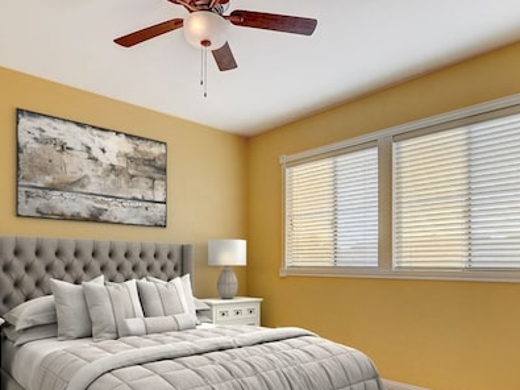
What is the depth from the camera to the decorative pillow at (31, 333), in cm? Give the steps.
Edges: (6, 335), (57, 331)
Actual span across the view: about 37.5 cm
Span in pixels = sqrt((57 - 6)^2 + (335 - 331)^2) = 51 px
Focal length: about 420 px
Depth = focal length * actual span / span in pixels = 420 * 37.5 / 51 = 308.8 cm
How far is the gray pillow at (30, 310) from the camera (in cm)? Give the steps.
Edges: (3, 318), (55, 308)
Actual span across the view: about 39.0 cm
Span in pixels = sqrt((55 - 3)^2 + (318 - 308)^2) = 53 px
Depth = focal length * actual span / span in pixels = 420 * 39.0 / 53 = 309.1 cm
